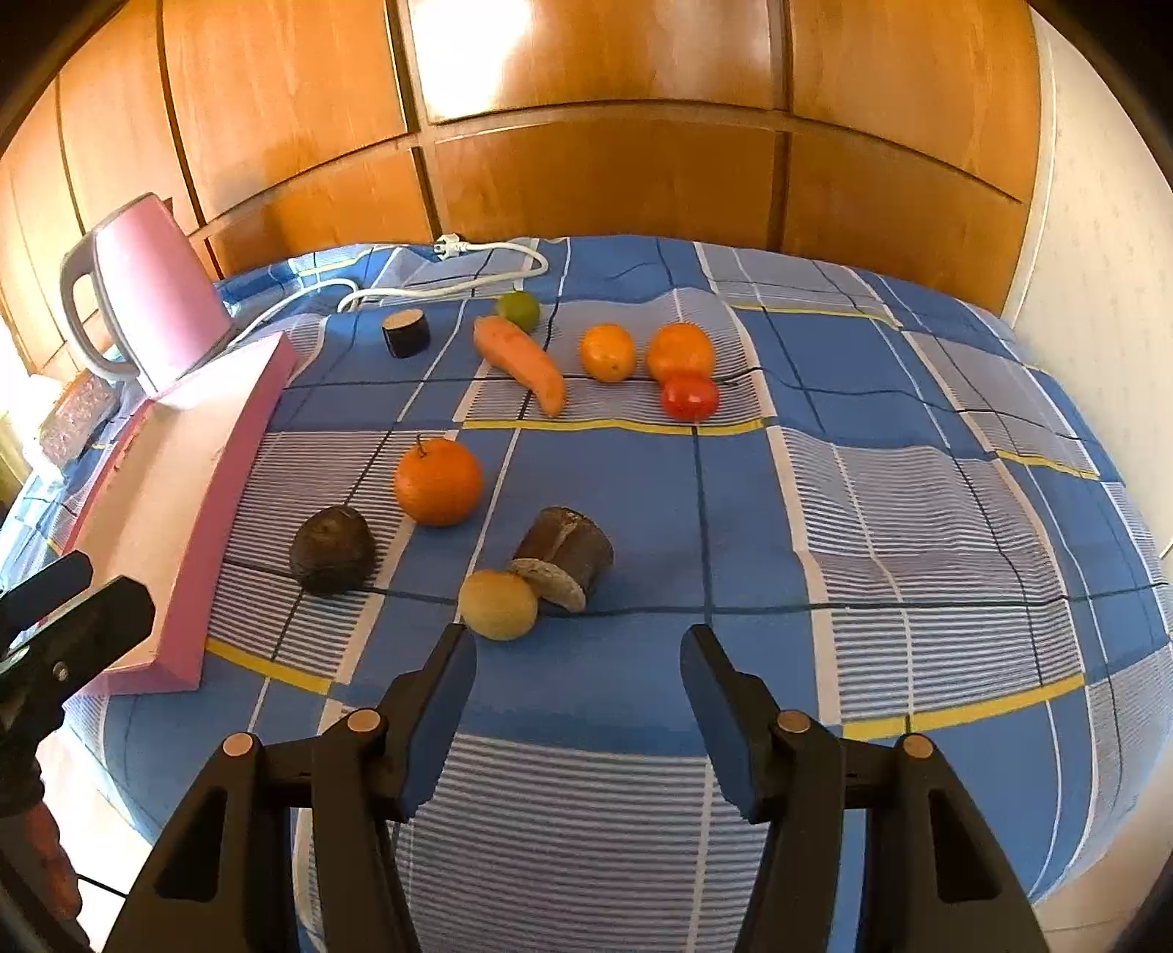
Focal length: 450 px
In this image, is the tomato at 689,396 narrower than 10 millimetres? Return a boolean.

false

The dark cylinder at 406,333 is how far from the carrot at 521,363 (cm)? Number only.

10.6

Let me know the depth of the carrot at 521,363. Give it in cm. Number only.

25.1

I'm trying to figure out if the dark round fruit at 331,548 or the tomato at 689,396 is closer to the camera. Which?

dark round fruit

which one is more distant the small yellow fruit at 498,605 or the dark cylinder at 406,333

dark cylinder

